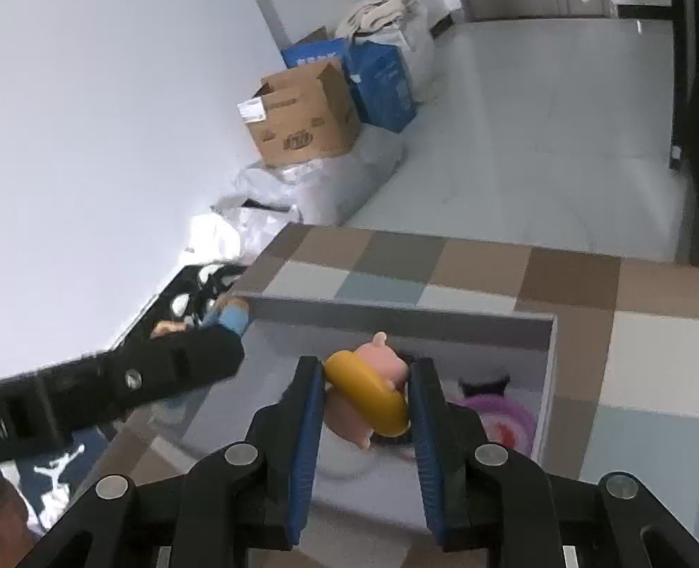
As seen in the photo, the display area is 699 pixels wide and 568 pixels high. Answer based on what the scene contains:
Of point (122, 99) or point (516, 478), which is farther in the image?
point (122, 99)

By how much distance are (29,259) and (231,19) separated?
0.853 metres

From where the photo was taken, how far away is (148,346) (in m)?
0.119

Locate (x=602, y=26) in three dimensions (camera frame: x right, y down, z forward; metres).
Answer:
(1.245, -1.258, 1.598)

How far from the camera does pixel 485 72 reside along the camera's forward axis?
1.553 meters

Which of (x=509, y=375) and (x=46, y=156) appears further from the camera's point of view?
(x=46, y=156)

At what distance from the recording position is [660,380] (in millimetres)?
183

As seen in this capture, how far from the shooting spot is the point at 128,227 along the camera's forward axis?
0.988 meters

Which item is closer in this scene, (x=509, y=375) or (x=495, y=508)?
(x=495, y=508)

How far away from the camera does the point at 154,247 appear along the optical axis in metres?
1.060

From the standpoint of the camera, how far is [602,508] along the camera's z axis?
0.206 ft

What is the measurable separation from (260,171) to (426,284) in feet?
3.239

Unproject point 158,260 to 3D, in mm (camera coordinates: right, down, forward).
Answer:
(-507, -57, 1074)

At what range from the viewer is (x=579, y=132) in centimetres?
107.1

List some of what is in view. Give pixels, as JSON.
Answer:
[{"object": "yellow ring", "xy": [367, 392]}]

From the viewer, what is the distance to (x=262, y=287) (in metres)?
0.354

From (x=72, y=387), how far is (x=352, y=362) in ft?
0.245

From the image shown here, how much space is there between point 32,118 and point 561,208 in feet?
4.005
